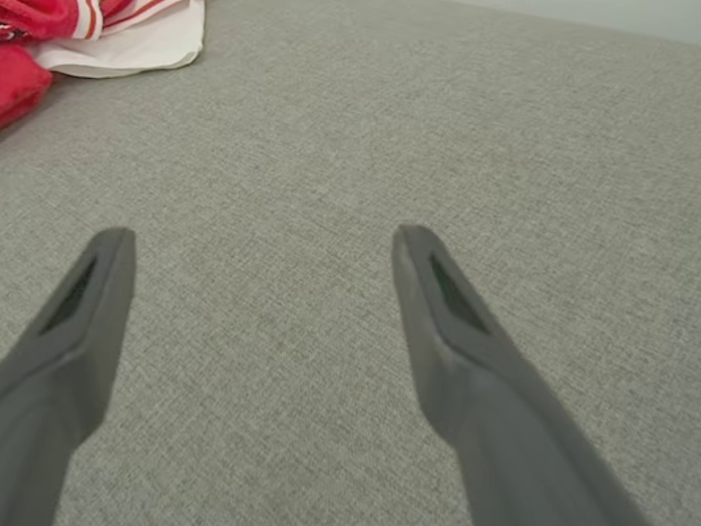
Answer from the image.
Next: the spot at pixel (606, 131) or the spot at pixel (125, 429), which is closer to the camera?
The spot at pixel (125, 429)

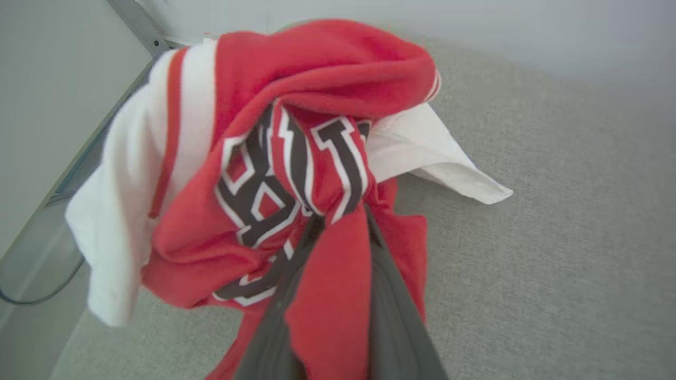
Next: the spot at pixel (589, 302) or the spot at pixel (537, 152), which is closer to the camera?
The spot at pixel (589, 302)

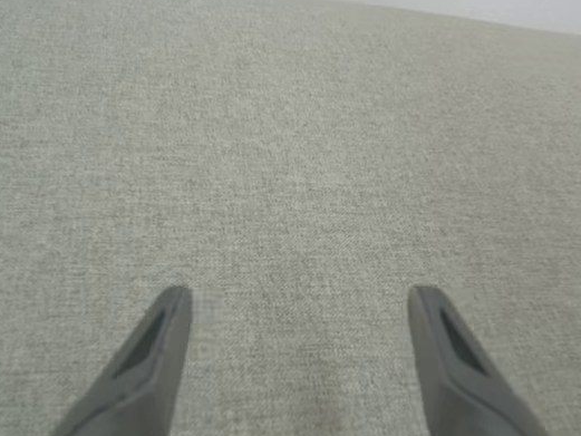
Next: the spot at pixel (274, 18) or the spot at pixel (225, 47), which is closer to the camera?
The spot at pixel (225, 47)

